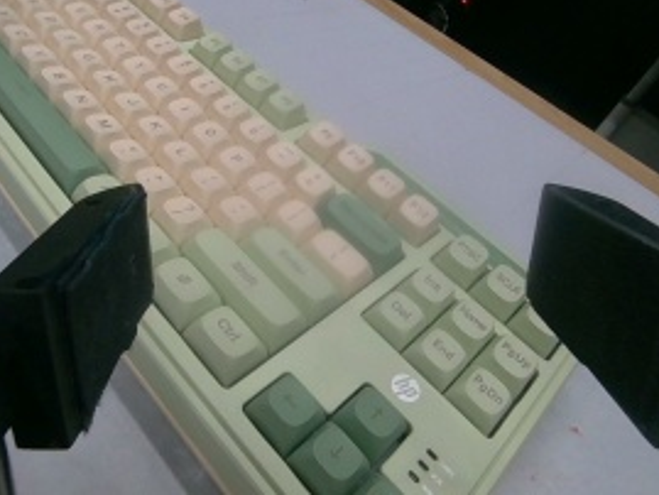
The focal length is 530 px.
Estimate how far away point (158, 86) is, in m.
0.249
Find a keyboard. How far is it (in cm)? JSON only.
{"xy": [351, 363], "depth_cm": 17.7}
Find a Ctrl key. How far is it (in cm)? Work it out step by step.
Location: (224, 341)
Edge pixels: (203, 315), (247, 371)
Apparent span = sqrt((247 - 203)^2 + (371 - 315)^2) = 71 px
True span: about 2.2 cm
Distance from the camera = focal length * true span / apparent span = 530 * 2.2 / 71 = 16.4 cm
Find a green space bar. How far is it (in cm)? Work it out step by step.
Location: (69, 160)
Edge pixels: (5, 116), (37, 90)
Apparent span = sqrt((37 - 5)^2 + (116 - 90)^2) = 41 px
True span: about 1.7 cm
Distance from the camera = focal length * true span / apparent span = 530 * 1.7 / 41 = 22.0 cm
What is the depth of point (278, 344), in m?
0.173
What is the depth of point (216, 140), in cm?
23.1
